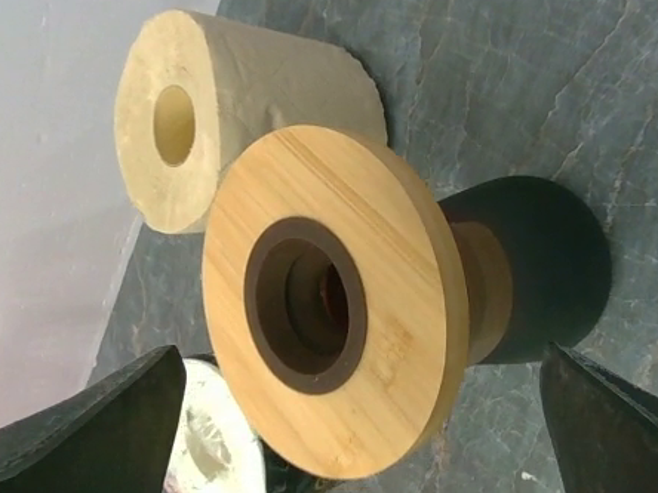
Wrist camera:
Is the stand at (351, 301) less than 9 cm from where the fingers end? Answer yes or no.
yes
